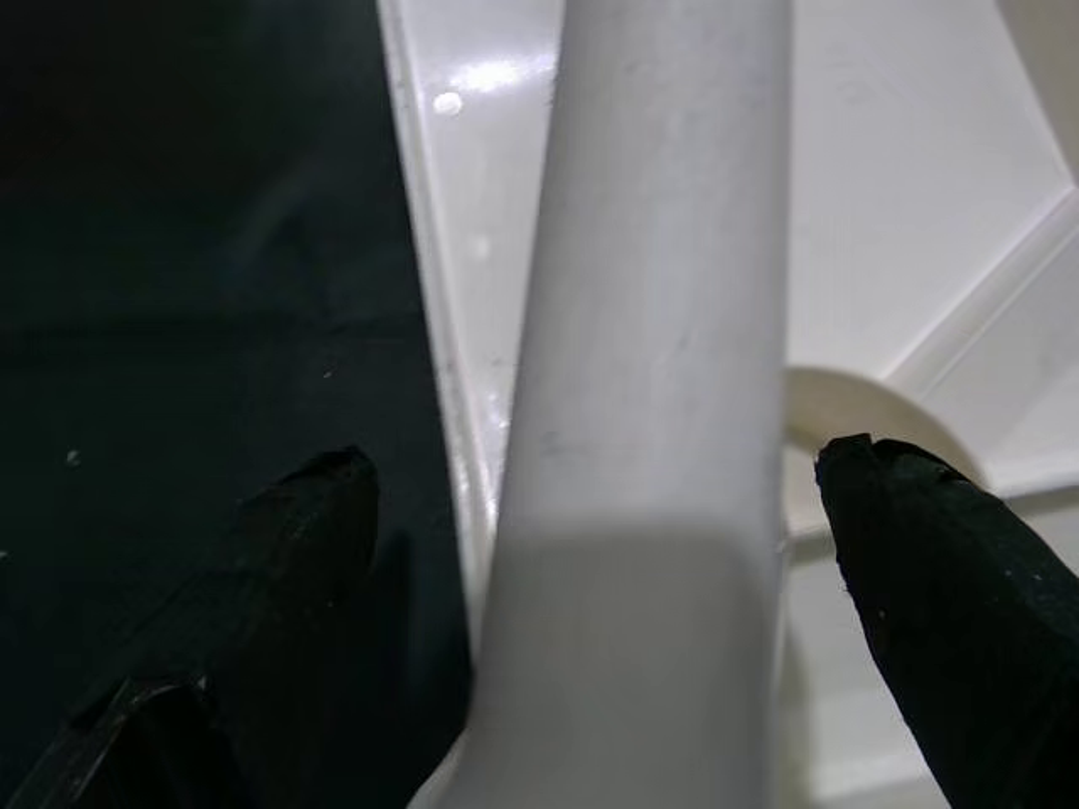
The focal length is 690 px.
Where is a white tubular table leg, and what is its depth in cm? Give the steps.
Location: (651, 336)
Endpoints: (514, 399), (782, 413)
Size in pixels = sqrt((782 - 514)**2 + (413 - 399)**2) = 268 px
Actual size ~ 4.2 cm
Distance from the camera = focal length * actual size / size in pixels = 690 * 4.2 / 268 = 10.8 cm
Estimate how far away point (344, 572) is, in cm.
8.6
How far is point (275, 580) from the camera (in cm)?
7.1
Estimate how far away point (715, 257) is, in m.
0.108
